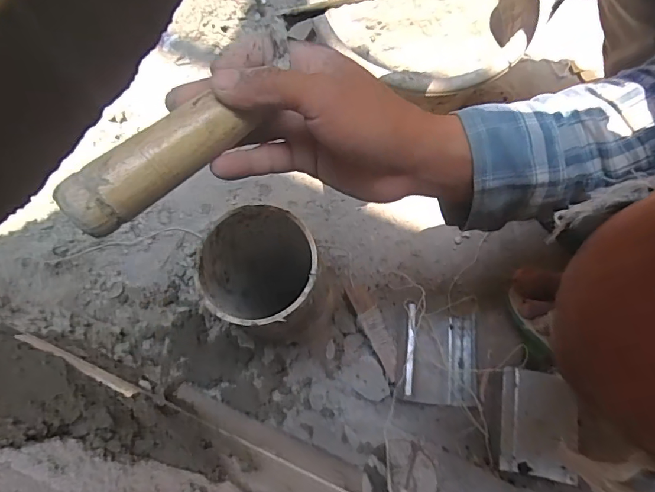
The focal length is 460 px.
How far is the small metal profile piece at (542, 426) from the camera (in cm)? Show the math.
Edges: (537, 372), (537, 478)
True size ≈ 10.2 cm
Size in the image = 478 - 372 = 106 px
Distance = focal length * true size / size in the image = 460 * 10.2 / 106 = 44.3 cm
